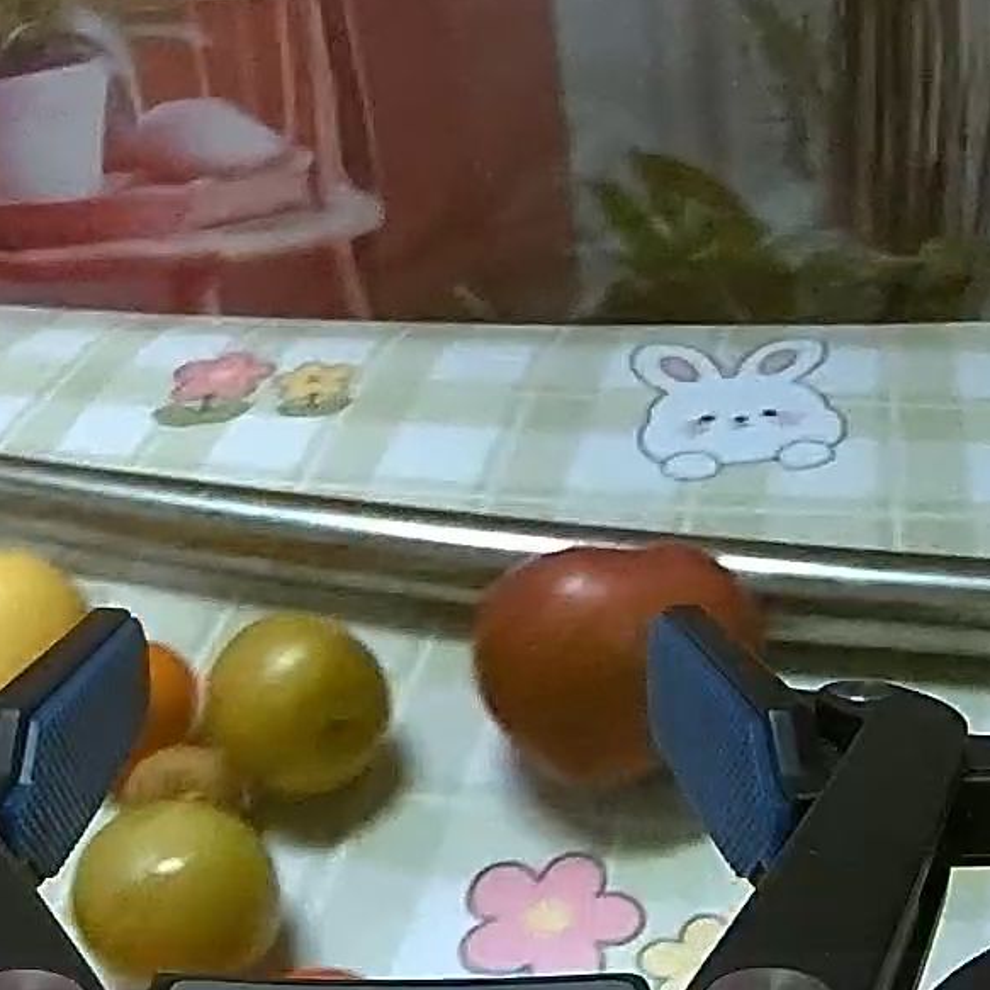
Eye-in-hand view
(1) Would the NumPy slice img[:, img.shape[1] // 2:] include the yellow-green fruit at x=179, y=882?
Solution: no
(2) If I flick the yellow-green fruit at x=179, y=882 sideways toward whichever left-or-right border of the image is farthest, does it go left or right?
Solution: right
